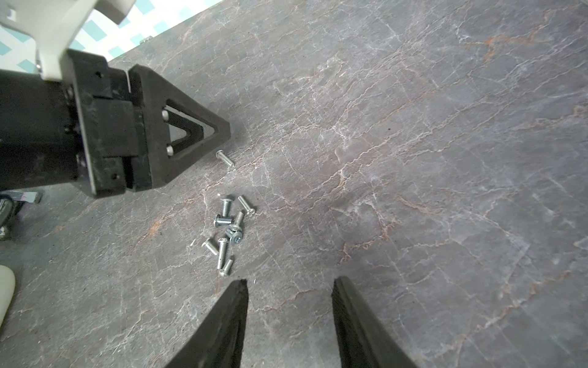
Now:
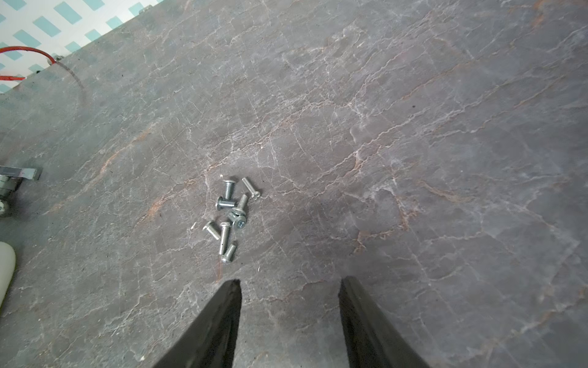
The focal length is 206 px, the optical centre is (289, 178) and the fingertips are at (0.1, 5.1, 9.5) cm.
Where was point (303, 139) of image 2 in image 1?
[294, 160]
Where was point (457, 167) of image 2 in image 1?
[428, 182]
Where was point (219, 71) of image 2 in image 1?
[216, 98]
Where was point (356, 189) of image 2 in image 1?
[341, 204]
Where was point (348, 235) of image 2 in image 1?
[335, 246]
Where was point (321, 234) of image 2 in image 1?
[311, 246]
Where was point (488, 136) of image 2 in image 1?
[453, 154]
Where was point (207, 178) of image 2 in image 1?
[205, 197]
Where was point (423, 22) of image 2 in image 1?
[395, 55]
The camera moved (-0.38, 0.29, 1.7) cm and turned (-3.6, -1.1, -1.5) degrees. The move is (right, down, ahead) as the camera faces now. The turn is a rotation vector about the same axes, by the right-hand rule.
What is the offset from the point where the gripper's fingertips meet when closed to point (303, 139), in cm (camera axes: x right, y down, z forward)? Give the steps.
In image 1: (294, 160)
Lens distortion: small
With the camera's turn undone = (294, 160) rotated by (3.6, 1.1, 1.5) degrees = (299, 147)
Disparity in y = 147 − 139 = 8 px, too small to triangulate
Depth ≈ 17.9 cm
Right of the camera ≈ 1.3 cm
Down from the camera ≈ -3.1 cm
From the fingertips = (right, down, depth) − fingertips = (1.3, -3.1, 17.9) − (0.1, 5.1, 9.5) = (1.2, -8.2, 8.4) cm
Is that point where the fingertips would close? no
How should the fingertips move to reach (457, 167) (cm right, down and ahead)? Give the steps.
In image 1: (428, 182)
Lens distortion: small
With the camera's turn undone = (428, 182) rotated by (3.6, 1.1, 1.5) degrees = (434, 173)
Disparity in x = 434 − 457 = -23 px
Pixels from centre = 434 − 289 = 145 px
Depth = (focal length × move right − pixels from centre × move ahead) / disparity = (206 × (-0.38) − 145 × 1.7) / (-23) = (-78.28 − 246.5) / (-23) = -324.78 / (-23) = 14.1 cm
Right of the camera = (x − centre x) × depth / focal length = (457 − 289) × 14.1 / 206 = 11.5 cm
Down from the camera = (y − centre y) × depth / focal length = (167 − 178) × 14.1 / 206 = -0.8 cm
From the fingertips = (right, down, depth) − fingertips = (11.5, -0.8, 14.1) − (0.1, 5.1, 9.5) = (11.4, -5.9, 4.6) cm
Is that point where the fingertips would close? no
